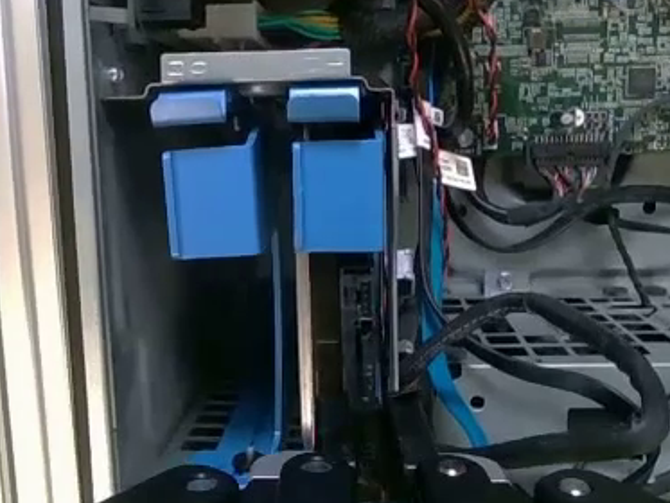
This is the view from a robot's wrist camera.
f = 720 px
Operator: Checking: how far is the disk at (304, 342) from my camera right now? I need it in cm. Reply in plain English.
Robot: The disk at (304, 342) is at a depth of 17.7 cm.
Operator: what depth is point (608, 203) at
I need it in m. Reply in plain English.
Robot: The z-distance from the camera to point (608, 203) is 0.296 m.
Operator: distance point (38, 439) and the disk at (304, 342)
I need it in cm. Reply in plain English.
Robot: The 3D distance between point (38, 439) and the disk at (304, 342) comes to 22.7 cm.
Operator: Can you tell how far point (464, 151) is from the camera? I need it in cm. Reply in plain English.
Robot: The distance from the camera to point (464, 151) is 29.7 cm.
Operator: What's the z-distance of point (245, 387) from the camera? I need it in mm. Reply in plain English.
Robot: From the viewpoint of this photo, point (245, 387) is 268 mm away.
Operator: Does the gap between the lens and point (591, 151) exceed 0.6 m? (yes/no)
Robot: No
